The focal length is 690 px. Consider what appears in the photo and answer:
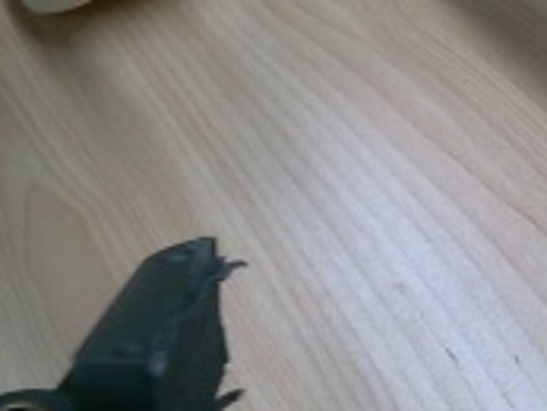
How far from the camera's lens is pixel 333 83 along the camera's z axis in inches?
9.59

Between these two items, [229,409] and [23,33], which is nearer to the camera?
[229,409]

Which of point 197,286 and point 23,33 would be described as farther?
point 23,33

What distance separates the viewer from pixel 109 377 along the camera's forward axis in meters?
0.07

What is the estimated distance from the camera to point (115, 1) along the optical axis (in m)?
0.29

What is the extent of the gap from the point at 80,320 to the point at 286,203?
0.07m

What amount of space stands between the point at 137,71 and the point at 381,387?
0.497 feet

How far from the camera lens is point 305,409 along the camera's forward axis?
0.18 meters

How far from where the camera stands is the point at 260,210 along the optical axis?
22.1 centimetres

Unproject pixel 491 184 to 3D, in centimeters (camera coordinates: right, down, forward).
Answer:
(6.8, -0.6, 20.9)

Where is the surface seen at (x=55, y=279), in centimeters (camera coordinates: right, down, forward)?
(-6.8, 2.4, 22.2)

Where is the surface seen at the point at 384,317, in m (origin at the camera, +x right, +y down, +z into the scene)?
(0.032, 0.032, 0.193)

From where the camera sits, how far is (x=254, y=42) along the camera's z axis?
26.2 centimetres

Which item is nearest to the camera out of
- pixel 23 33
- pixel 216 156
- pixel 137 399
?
pixel 137 399

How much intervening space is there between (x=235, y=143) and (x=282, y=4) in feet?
0.22

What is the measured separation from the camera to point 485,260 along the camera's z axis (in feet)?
0.64

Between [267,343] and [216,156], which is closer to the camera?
[267,343]

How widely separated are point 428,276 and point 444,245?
12 mm

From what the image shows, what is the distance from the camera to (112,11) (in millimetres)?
286

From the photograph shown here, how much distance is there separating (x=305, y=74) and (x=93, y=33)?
90 millimetres

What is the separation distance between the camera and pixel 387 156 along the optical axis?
0.22m

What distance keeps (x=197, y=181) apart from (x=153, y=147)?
0.02m

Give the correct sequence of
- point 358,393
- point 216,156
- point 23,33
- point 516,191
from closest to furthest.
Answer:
point 358,393 → point 516,191 → point 216,156 → point 23,33
